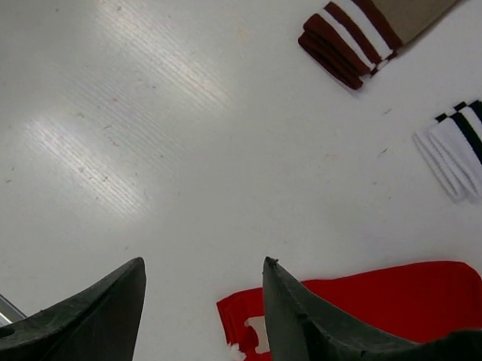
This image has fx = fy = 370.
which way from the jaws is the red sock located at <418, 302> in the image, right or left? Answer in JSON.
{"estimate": "right"}

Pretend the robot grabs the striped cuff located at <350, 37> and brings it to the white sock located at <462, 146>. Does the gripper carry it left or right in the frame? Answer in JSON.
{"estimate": "right"}

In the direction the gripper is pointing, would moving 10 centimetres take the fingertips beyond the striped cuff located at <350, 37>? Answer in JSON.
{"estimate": false}

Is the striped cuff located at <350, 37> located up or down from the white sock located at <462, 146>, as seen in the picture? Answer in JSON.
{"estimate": "up"}

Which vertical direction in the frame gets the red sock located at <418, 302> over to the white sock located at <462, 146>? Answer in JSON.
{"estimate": "up"}

